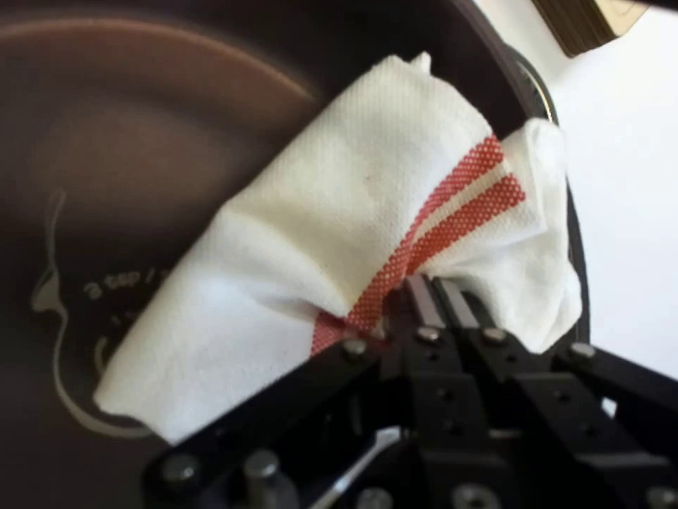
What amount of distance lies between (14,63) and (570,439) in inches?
7.26

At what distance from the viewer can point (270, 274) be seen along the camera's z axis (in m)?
0.156

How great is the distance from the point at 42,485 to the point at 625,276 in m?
0.289

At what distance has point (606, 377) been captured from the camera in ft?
0.373

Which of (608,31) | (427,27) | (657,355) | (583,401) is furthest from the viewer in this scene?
(657,355)

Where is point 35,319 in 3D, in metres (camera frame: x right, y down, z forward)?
(-0.098, 0.021, 0.166)

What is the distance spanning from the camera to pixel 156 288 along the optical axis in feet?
0.591

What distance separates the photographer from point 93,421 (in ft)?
0.568

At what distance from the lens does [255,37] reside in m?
0.188

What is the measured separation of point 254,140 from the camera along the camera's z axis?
0.637ft

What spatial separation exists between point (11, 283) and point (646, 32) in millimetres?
335

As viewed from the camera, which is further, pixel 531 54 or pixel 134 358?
pixel 531 54

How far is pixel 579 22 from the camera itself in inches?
9.80

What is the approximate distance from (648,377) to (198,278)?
0.119 metres

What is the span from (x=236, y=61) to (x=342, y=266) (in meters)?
0.089

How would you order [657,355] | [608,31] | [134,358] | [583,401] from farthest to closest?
[657,355]
[608,31]
[134,358]
[583,401]

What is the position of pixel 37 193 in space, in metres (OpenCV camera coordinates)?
(-0.097, -0.020, 0.167)

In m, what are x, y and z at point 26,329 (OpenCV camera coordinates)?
(-0.100, 0.024, 0.165)

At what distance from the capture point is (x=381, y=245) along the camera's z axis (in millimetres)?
158

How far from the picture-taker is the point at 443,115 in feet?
0.518

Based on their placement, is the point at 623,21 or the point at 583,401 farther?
the point at 623,21

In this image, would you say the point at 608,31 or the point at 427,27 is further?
the point at 608,31

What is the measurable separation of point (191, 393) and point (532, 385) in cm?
9.8
